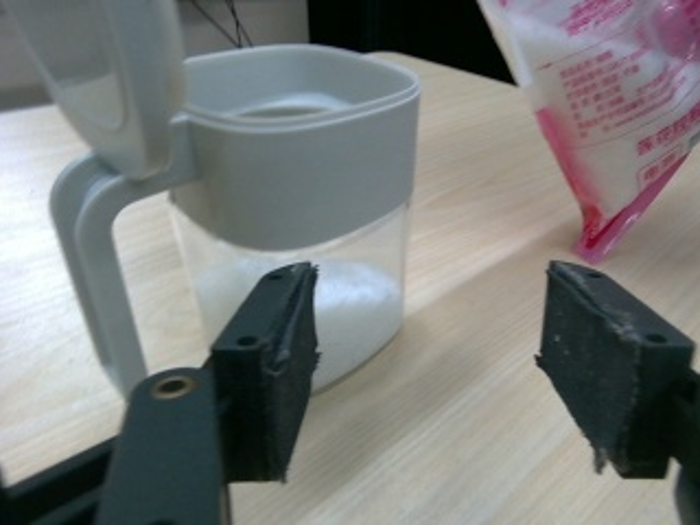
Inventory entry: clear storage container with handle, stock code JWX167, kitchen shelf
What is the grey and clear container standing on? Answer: It is standing on a light wood-grain table top.
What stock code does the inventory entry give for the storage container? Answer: The stock code is JWX167.
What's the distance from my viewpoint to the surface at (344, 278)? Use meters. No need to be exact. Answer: approx. 0.15 m
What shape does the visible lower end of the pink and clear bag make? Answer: It narrows to a pointed corner, roughly like a triangle.
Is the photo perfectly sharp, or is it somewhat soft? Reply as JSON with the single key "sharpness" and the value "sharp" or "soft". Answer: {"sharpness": "soft"}
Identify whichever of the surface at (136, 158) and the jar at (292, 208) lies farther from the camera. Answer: the jar at (292, 208)
